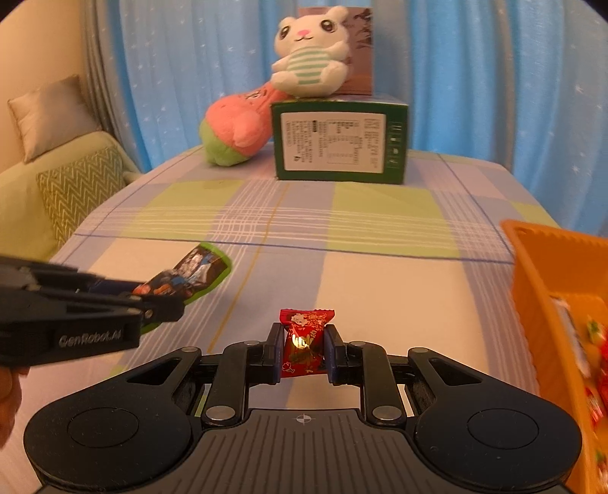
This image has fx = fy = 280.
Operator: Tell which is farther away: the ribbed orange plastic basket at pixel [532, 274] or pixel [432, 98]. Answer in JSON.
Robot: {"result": "pixel [432, 98]"}
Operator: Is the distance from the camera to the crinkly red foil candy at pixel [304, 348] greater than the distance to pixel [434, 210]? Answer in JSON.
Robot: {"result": false}
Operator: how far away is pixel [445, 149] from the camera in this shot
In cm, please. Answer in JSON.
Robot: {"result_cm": 64.1}
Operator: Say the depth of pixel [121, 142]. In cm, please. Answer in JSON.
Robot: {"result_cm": 111.8}
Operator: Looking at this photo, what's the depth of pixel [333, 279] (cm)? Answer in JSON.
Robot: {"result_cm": 25.9}
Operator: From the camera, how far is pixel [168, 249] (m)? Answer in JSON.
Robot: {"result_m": 0.310}
